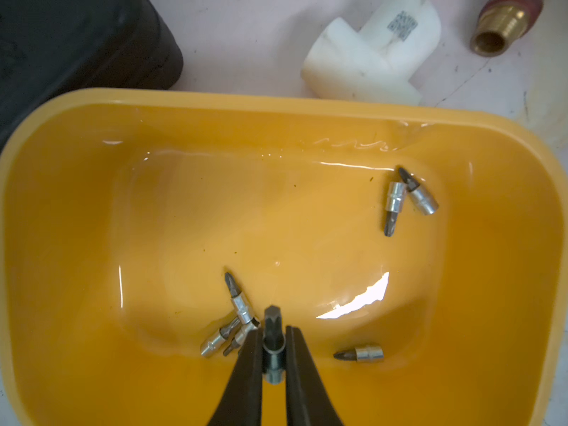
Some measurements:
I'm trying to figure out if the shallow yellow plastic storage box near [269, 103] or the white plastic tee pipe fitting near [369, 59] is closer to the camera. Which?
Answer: The shallow yellow plastic storage box, it seems.
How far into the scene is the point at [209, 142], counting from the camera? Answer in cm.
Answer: I'd say 14.5 cm.
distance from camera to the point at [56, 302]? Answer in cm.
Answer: The point at [56, 302] sits about 12.1 cm away.
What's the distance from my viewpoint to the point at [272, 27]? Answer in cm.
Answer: 14.9 cm from the camera.
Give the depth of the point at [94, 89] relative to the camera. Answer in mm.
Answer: I'd estimate 90 mm.
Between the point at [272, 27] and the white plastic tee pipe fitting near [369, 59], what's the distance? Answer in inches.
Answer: That's roughly 2.7 in.
